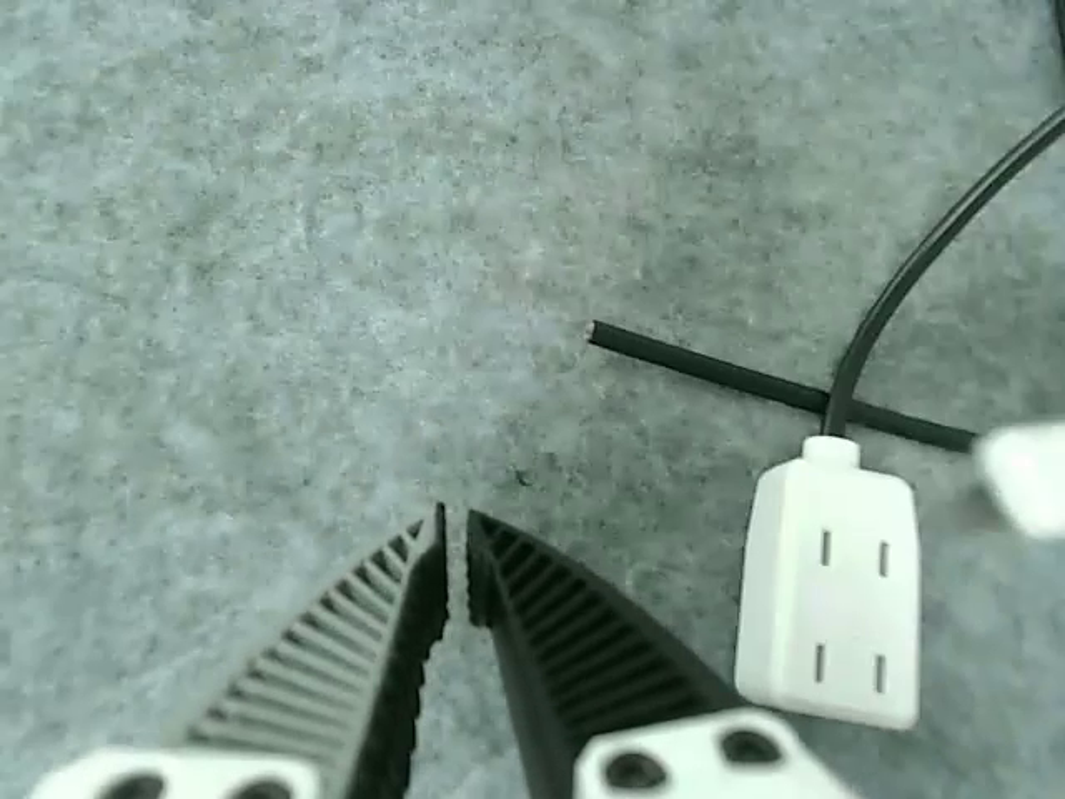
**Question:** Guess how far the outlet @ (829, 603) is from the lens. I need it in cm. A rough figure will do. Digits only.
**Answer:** 14

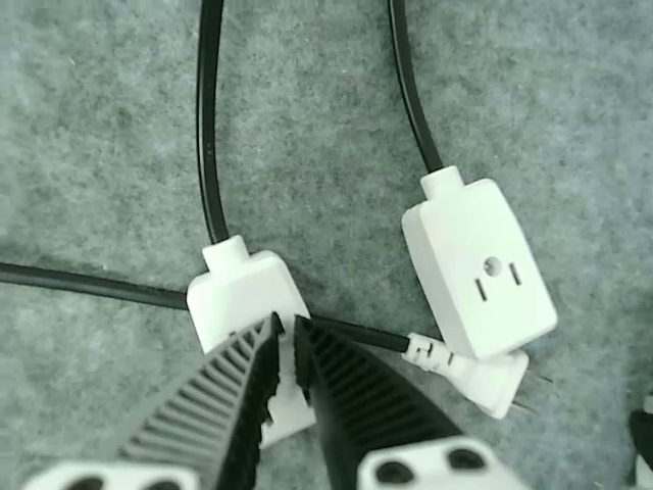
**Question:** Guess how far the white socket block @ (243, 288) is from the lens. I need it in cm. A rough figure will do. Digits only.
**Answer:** 13

